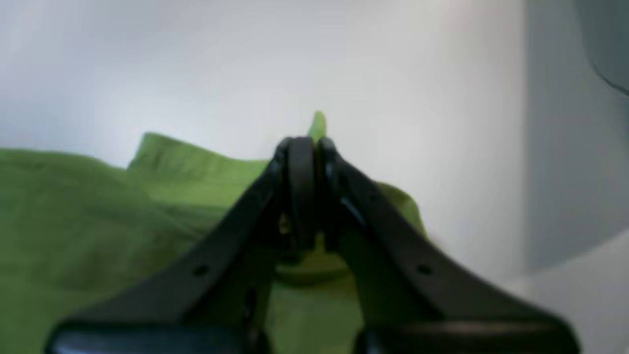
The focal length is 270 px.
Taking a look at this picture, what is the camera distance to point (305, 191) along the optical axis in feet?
0.30

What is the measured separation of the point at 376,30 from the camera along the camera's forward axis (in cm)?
22.8

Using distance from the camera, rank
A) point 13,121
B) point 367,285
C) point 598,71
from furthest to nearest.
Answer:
point 598,71 > point 13,121 > point 367,285

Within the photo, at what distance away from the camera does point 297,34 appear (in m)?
0.22

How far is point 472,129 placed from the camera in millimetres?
209

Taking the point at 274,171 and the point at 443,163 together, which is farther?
the point at 443,163

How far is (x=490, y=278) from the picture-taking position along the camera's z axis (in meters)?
0.18

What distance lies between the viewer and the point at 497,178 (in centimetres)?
19.9

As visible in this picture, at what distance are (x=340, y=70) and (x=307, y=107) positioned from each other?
0.04 meters

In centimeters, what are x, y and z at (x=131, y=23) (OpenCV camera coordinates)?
(-14.6, -12.2, 21.2)

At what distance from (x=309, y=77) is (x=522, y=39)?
0.20 metres

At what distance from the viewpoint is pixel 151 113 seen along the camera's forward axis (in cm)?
19.2

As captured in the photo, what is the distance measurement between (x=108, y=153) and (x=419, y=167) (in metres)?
0.22

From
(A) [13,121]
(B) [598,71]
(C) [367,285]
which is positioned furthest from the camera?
(B) [598,71]

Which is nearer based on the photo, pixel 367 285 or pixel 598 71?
pixel 367 285

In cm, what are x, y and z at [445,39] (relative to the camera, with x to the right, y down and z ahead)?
(11.3, -11.9, 23.1)

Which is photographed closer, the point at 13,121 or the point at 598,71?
the point at 13,121

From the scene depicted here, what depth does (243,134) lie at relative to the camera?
193 millimetres

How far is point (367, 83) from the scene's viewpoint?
0.699ft

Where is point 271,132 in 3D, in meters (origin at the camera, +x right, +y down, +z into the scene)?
(-0.031, -0.033, 0.196)

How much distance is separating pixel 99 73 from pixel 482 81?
0.30m

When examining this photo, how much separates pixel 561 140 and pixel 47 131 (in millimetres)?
382

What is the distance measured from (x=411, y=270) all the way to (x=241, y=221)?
45 mm
